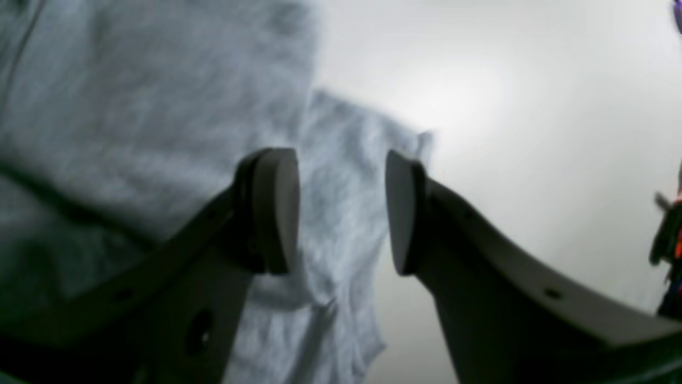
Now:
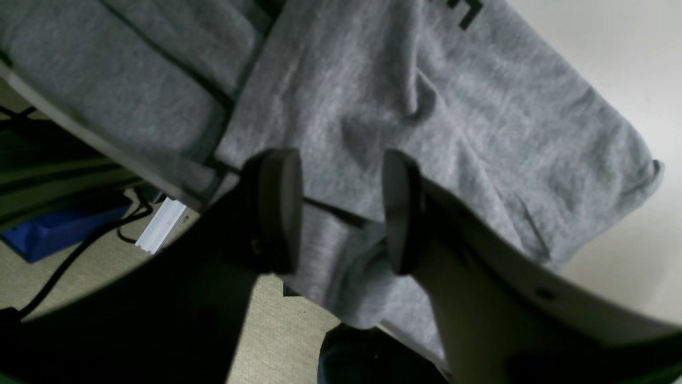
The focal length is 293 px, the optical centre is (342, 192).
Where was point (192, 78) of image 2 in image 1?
out of view
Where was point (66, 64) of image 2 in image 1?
out of view
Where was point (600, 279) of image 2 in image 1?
hidden
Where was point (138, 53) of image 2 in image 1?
out of view
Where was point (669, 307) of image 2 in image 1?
hidden
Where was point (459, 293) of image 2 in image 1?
on the gripper
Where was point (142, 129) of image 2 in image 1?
out of view
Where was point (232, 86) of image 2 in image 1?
out of view
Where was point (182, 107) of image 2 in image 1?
out of view
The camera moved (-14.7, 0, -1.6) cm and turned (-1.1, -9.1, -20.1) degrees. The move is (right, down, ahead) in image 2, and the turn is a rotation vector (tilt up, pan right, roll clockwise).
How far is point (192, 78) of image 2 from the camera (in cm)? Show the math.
Same point in image 1: out of view, so can't triangulate
Depth ≈ 17.4 cm
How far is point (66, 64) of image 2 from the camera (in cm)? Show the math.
Same point in image 1: out of view, so can't triangulate
Depth ≈ 16.1 cm
